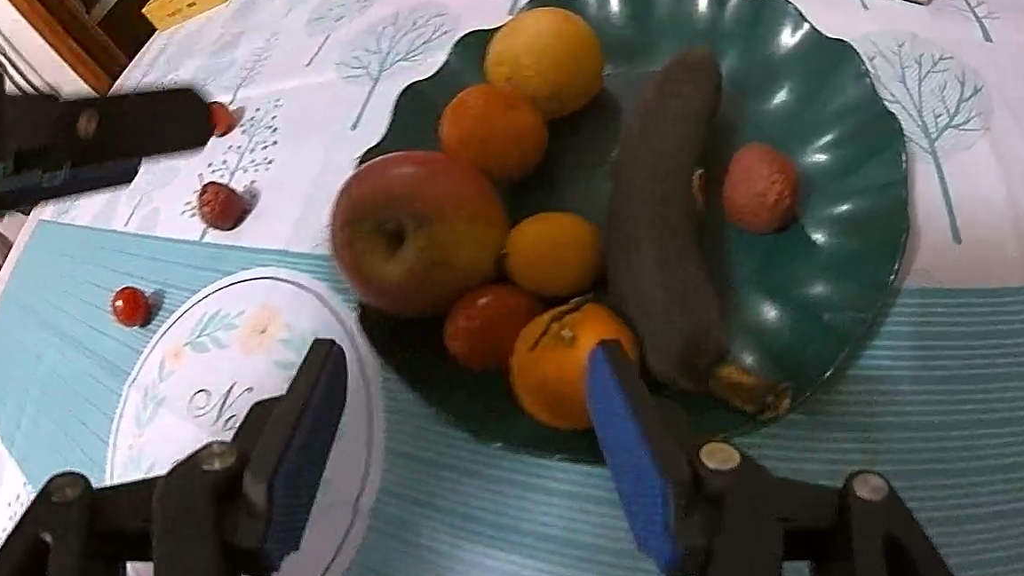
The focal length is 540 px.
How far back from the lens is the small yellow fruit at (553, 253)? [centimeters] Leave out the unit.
18.8

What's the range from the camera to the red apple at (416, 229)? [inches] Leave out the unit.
7.4

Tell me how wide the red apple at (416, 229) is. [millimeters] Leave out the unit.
64

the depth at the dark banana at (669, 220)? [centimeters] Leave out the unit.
17.6

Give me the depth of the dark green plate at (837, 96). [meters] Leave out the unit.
0.186

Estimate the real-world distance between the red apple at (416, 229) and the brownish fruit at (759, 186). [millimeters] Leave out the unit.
122

